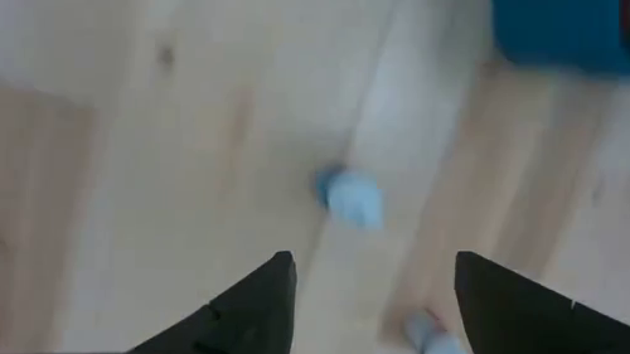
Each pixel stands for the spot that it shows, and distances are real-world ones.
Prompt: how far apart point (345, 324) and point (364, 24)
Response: approximately 13.3 centimeters

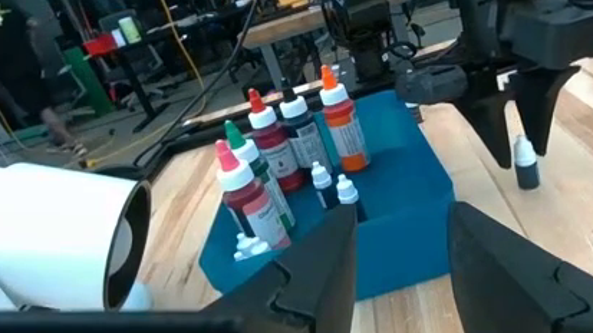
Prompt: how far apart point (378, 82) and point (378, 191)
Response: approximately 29.0 centimeters

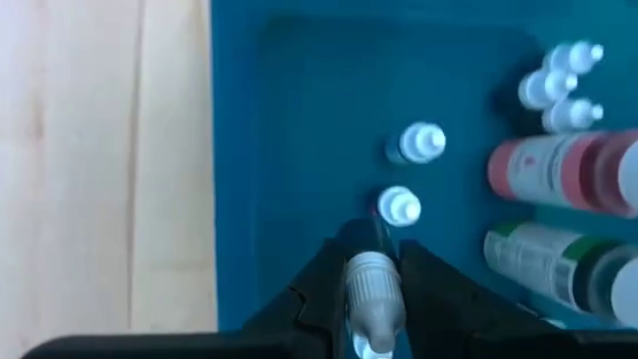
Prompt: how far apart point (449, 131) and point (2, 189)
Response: approximately 23.2 centimeters

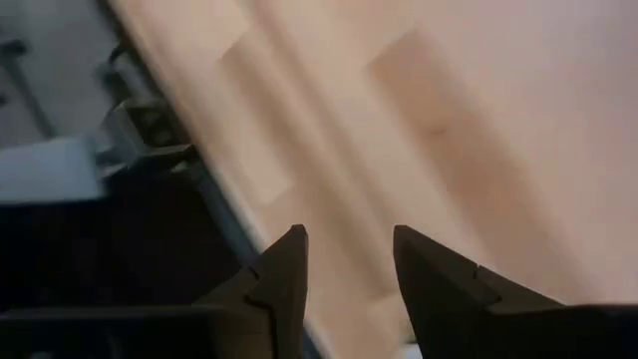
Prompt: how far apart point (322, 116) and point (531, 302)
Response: approximately 17.9 centimeters

